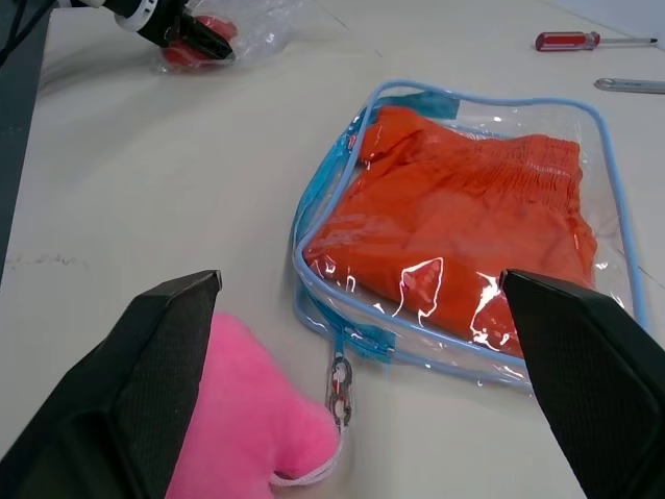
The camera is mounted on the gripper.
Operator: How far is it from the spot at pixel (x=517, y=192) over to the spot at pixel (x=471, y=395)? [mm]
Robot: About 144mm
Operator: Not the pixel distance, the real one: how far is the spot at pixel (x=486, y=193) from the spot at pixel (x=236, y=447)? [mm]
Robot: About 223mm
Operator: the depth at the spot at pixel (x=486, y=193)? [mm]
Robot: About 284mm
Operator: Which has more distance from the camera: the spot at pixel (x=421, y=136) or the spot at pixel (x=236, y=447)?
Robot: The spot at pixel (x=421, y=136)
